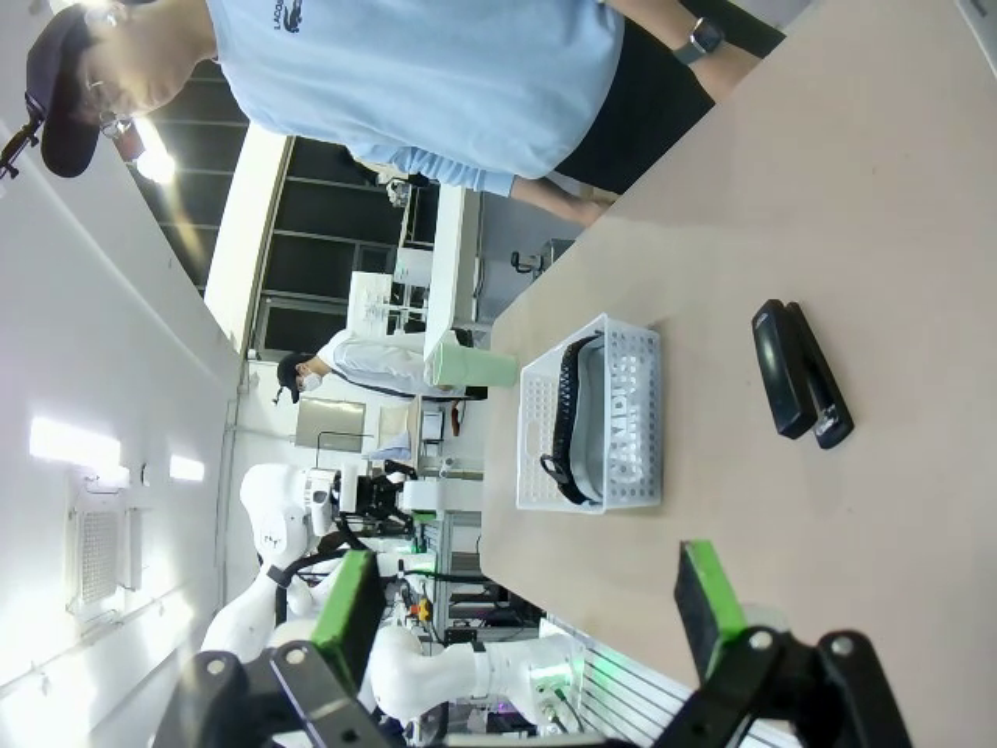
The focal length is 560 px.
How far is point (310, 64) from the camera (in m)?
0.60
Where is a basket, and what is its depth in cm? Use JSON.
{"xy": [631, 409], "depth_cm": 59.0}
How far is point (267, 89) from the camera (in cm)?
64.1
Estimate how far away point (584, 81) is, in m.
0.64
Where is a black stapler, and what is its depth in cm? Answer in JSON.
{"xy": [801, 388], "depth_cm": 34.8}
